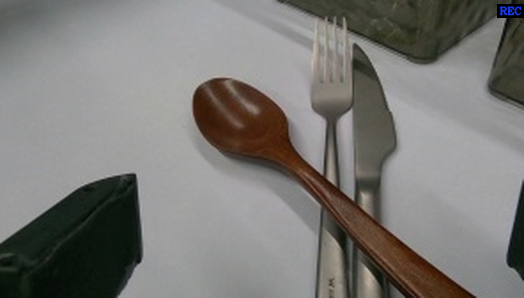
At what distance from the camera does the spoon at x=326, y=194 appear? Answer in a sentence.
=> The camera's distance to the spoon at x=326, y=194 comes out to 0.154m.
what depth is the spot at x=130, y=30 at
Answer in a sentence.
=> The spot at x=130, y=30 has a depth from the camera of 0.316m.
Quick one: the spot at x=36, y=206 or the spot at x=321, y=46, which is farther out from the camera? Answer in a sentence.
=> Between the spot at x=321, y=46 and the spot at x=36, y=206, the object deeper in the scene is the spot at x=321, y=46.
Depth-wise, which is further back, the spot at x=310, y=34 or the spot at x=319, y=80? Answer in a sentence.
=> Given the spot at x=310, y=34 and the spot at x=319, y=80, the farther one from the lens is the spot at x=310, y=34.
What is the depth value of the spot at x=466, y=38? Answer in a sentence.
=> From the viewpoint of this photo, the spot at x=466, y=38 is 0.235m away.
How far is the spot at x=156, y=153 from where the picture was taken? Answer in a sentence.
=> Along the camera's viewing axis, the spot at x=156, y=153 is 0.211m out.
